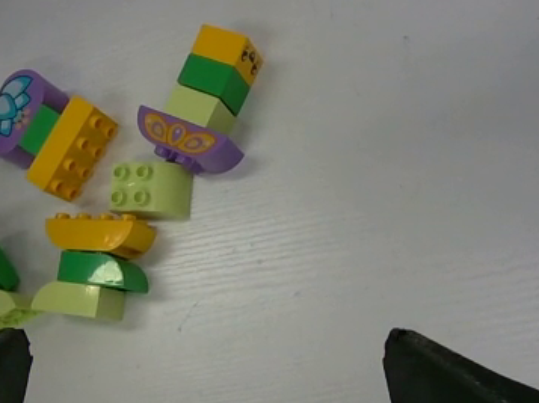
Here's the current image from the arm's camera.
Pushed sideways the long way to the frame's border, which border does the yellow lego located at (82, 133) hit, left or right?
right
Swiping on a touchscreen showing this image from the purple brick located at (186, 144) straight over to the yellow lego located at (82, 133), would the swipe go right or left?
left
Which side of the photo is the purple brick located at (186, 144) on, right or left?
left
